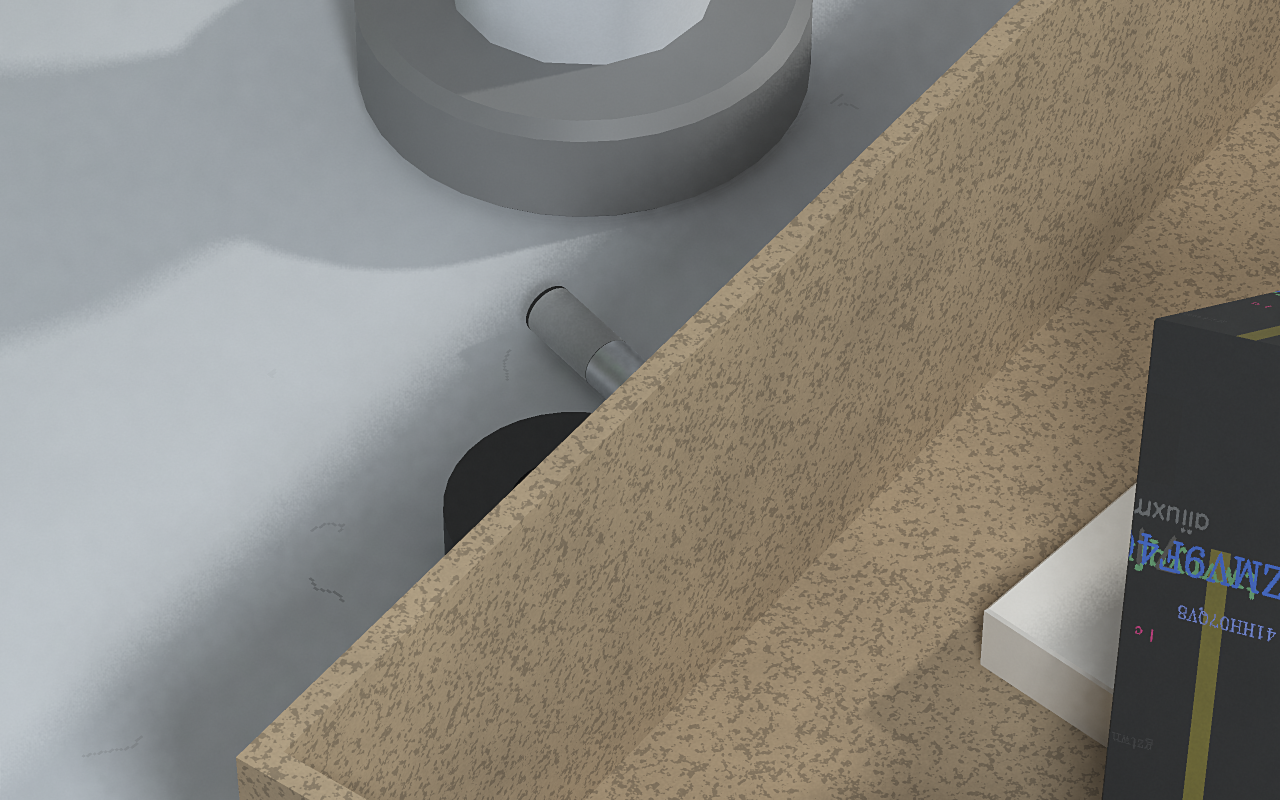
camera-to-battery seen at [582, 340] distance: 1.34 m
distance from camera to the spot at pixel [895, 798]: 1.24 m
the spot at pixel [966, 126] depth (from camera): 1.26 m
